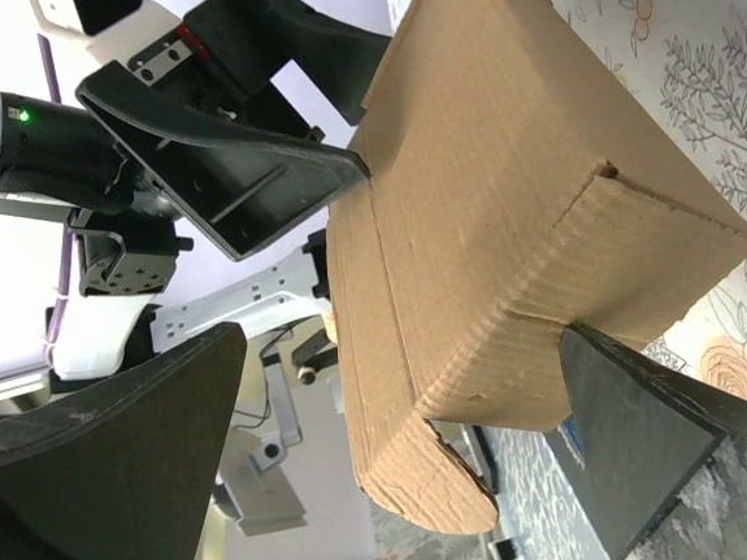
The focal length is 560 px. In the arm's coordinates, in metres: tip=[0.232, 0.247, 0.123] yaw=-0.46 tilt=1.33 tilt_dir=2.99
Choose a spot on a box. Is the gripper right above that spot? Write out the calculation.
Box: at (535, 218)
Where the gripper would land: (465, 311)
Error right in the image ≈ -0.011 m, after correcting for the viewing angle (in raw pixels, the point is right of the landing spot)
Error up in the image ≈ 0.024 m
Image right, in the arm's axes = (cos(yaw), sin(yaw)) = (cos(-0.46), sin(-0.46)) = (0.896, -0.444)
Image up, in the arm's axes = (-sin(yaw), cos(yaw)) = (0.444, 0.896)
Move = error right · image right + error up · image up = -0.011 · (0.896, -0.444) + 0.024 · (0.444, 0.896) = (0.001, 0.026) m
Target = tip + move = (0.232, 0.247) + (0.001, 0.026) = (0.233, 0.273) m
Distance to move = √(0.001² + 0.026²) = 0.026 m
Lined up (within 0.02 m)? 0.026 ≥ 0.02, so no
